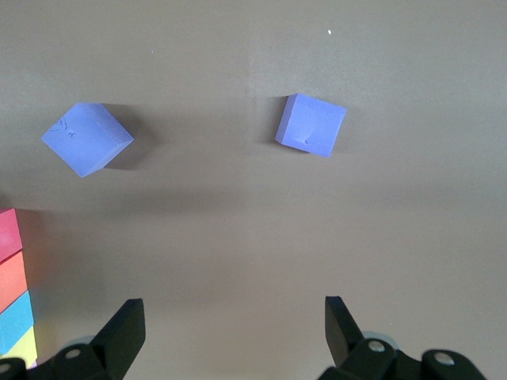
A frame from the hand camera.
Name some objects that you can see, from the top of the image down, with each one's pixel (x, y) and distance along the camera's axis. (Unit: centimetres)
blue foam cube: [307, 123], 34.9 cm
blue foam cube: [87, 138], 33.7 cm

